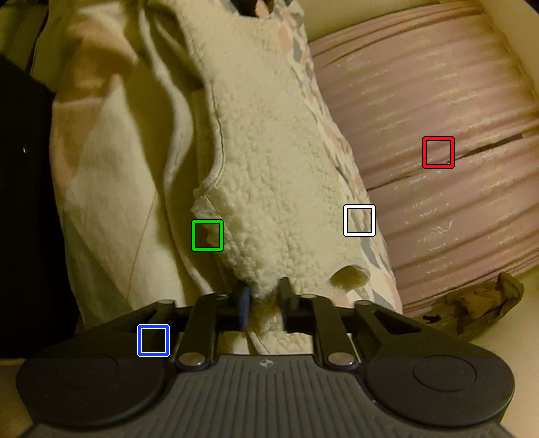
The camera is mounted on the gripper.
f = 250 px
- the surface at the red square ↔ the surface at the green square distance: 209.5 cm.
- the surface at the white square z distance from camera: 81.5 cm.
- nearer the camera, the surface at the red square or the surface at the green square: The surface at the green square.
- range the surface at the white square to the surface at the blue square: 82.9 cm.
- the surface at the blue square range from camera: 6.2 cm.
